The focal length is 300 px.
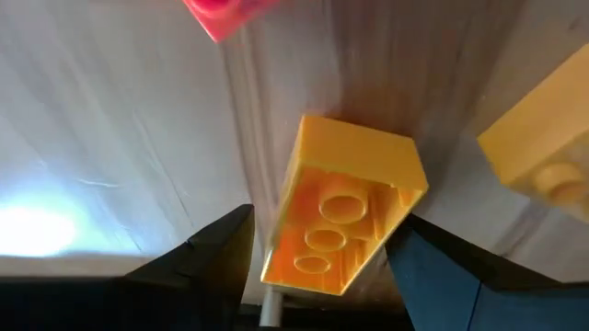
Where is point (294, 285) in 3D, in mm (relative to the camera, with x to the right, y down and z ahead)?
(-1, 42, 107)

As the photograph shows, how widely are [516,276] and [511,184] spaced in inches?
0.82

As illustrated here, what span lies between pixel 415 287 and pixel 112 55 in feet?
0.333

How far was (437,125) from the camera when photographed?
7.9cm

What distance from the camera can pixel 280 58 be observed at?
0.069 metres

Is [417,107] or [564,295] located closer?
[564,295]

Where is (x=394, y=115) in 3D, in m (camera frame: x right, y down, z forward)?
(0.026, -0.014, 0.078)

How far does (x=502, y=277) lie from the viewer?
60mm

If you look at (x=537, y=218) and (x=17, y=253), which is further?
(x=17, y=253)

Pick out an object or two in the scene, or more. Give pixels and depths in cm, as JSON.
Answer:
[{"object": "yellow-orange block", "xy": [345, 216], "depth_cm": 7.9}]

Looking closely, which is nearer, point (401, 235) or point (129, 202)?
point (401, 235)

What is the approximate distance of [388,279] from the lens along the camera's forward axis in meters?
0.142

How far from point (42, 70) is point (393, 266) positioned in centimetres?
11.7

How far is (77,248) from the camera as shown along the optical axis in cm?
14.7

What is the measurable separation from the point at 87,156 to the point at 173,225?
41 millimetres

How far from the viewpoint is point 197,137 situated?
0.291 ft

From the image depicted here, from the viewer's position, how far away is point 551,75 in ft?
0.218

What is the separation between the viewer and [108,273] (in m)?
0.160
